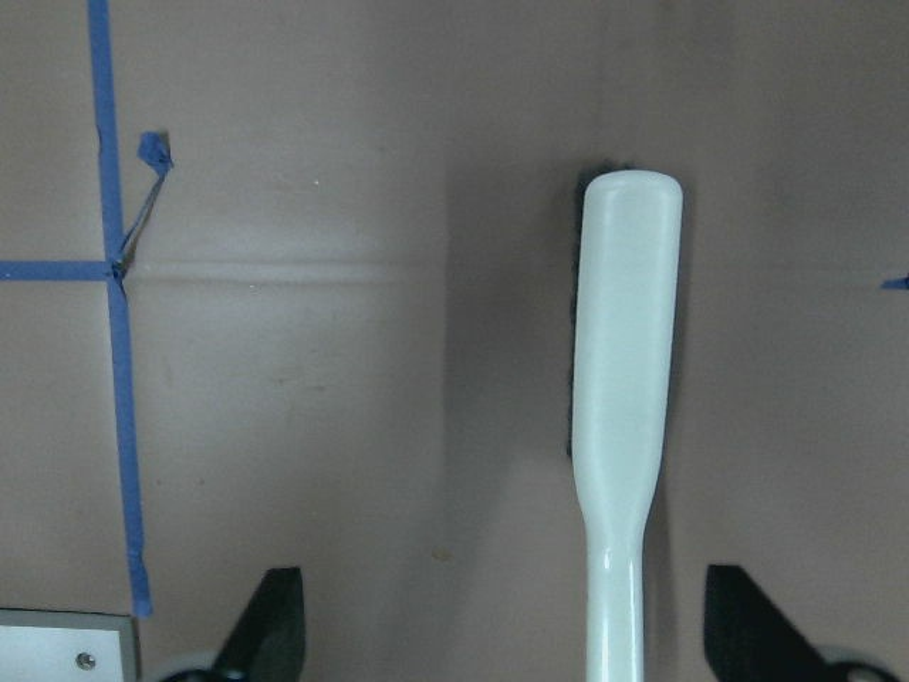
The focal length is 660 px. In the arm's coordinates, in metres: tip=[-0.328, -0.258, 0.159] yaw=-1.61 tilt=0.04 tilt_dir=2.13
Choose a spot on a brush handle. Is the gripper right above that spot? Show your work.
Brush handle: at (625, 426)
Going straight down, the gripper lands at: (496, 409)
Gap right in the image ≈ 0.054 m
Gap up in the image ≈ 0.005 m, ignoring height (the point only appears below the landing spot because of the viewpoint)
Image right, in the arm's axes = (cos(yaw), sin(yaw)) = (cos(-1.61), sin(-1.61)) = (-0.039, -0.999)
Image up, in the arm's axes = (-sin(yaw), cos(yaw)) = (0.999, -0.039)
Move = gap right × image right + gap up × image up = 0.054 × (-0.039, -0.999) + 0.005 × (0.999, -0.039) = (0.003, -0.054) m
Goal = tip + move = (-0.328, -0.258) + (0.003, -0.054) = (-0.325, -0.312) m
Distance to move = √(0.003² + (-0.054)²) = 0.054 m
Lined up (within 0.02 m)? 0.054 ≥ 0.02, so no
